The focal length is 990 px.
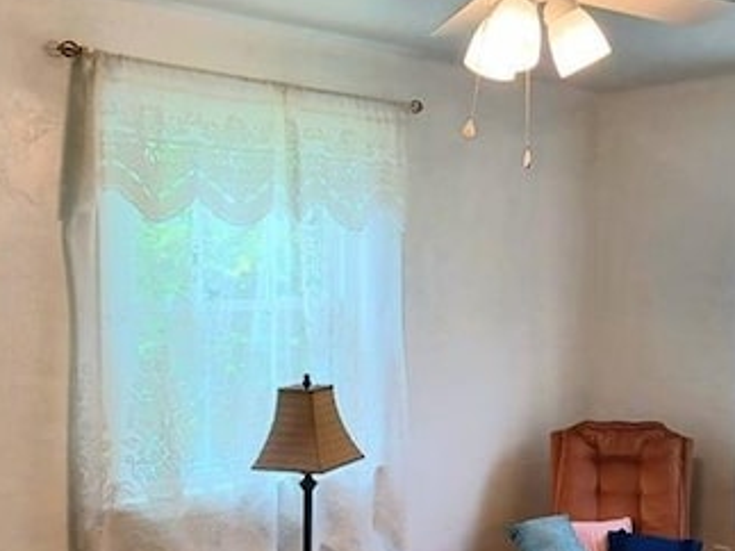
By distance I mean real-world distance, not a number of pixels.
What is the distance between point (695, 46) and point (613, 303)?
1.28 m

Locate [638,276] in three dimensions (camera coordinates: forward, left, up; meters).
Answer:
(4.22, -1.18, 0.00)

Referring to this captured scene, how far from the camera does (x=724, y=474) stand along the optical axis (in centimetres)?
389

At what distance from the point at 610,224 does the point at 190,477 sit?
2.24 meters

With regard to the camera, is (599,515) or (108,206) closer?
(108,206)

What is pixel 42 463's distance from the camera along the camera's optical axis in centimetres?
284

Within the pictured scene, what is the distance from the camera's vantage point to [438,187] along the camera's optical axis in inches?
150

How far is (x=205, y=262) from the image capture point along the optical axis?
308cm

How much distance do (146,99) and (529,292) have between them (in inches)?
72.7

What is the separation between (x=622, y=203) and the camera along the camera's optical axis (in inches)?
169

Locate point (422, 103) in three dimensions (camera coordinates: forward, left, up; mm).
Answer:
(3719, -208, 634)

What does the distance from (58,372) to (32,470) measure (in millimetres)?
282

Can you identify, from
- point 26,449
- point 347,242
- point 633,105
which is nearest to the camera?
point 26,449

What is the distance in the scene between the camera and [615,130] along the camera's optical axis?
4.34m

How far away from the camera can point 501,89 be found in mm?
4047

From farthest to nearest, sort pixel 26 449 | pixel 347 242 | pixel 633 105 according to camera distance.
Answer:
pixel 633 105 > pixel 347 242 > pixel 26 449

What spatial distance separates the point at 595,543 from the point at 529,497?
2.02 feet

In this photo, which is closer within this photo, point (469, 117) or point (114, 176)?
point (114, 176)

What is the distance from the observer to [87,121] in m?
2.90

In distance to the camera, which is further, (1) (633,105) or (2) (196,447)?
(1) (633,105)

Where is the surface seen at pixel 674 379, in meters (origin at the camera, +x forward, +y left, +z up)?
(4.07, -1.30, -0.44)

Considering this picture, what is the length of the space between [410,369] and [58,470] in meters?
1.34

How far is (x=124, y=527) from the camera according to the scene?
115 inches
